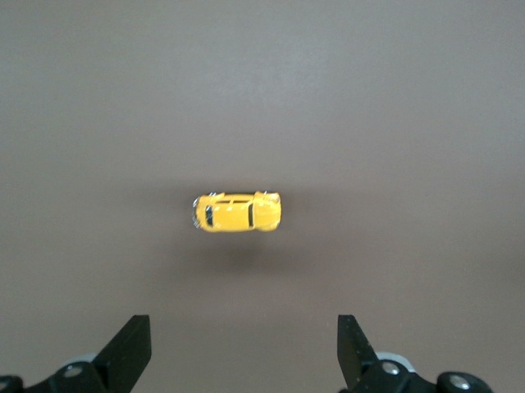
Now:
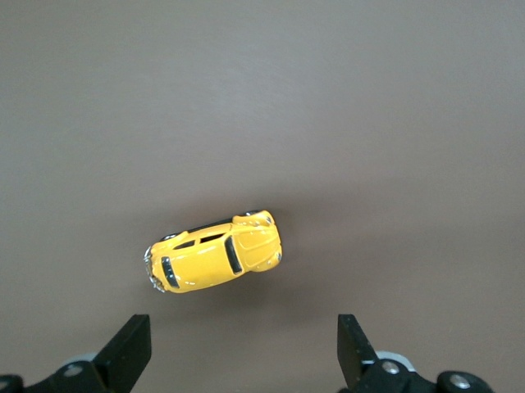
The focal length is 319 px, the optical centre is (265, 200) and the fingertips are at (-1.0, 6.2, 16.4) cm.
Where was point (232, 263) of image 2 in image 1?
[250, 220]
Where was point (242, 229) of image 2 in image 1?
[260, 201]
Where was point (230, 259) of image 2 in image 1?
[249, 218]
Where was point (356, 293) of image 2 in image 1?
[332, 264]
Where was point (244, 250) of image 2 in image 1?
[258, 215]
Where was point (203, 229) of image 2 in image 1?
[235, 194]
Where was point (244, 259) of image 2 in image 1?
[256, 220]
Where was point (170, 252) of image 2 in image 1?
[212, 204]
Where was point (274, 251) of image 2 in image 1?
[275, 220]
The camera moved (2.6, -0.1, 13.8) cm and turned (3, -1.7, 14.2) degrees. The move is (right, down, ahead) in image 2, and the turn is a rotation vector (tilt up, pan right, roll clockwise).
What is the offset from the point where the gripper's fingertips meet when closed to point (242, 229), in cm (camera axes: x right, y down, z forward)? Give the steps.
Match in image 1: (260, 201)
Lens distortion: small
With the camera's turn undone = (260, 201) rotated by (-3, 1.7, -14.2) degrees = (272, 218)
Parallax in x = 272 - 242 = 30 px
Pixels from centre = 272 - 265 = 7 px
Depth = (focal length * move right - pixels from centre * move ahead) / parallax = (319 * 2.6 - 7 * 13.8) / 30 = (829.4 - 96.6) / 30 = 732.8 / 30 = 24.4 cm
Right of the camera = (x - centre x) * depth / focal length = (242 - 265) * 24.4 / 319 = -1.8 cm
Down from the camera = (y - centre y) * depth / focal length = (229 - 200) * 24.4 / 319 = 2.2 cm
Offset = (right, down, depth) - fingertips = (-1.8, 2.2, 24.4) - (-1.0, 6.2, 16.4) = (-0.8, -4.0, 8.0) cm
Between the fingers? no
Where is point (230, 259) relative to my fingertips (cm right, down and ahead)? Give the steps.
Match in image 1: (249, 218)
Lens distortion: small
With the camera's turn undone = (249, 218) rotated by (-3, 1.7, -14.2) degrees = (265, 237)
Parallax in x = 265 - 230 = 35 px
Pixels from centre = 265 - 265 = 0 px
Depth = (focal length * move right - pixels from centre * move ahead) / parallax = (319 * 2.6 - 0 * 13.8) / 35 = (829.4 - 0) / 35 = 829.4 / 35 = 23.7 cm
Right of the camera = (x - centre x) * depth / focal length = (230 - 265) * 23.7 / 319 = -2.6 cm
Down from the camera = (y - centre y) * depth / focal length = (259 - 200) * 23.7 / 319 = 4.4 cm
Offset = (right, down, depth) - fingertips = (-2.6, 4.4, 23.7) - (-1.0, 6.2, 16.4) = (-1.6, -1.8, 7.3) cm
Between the fingers? no
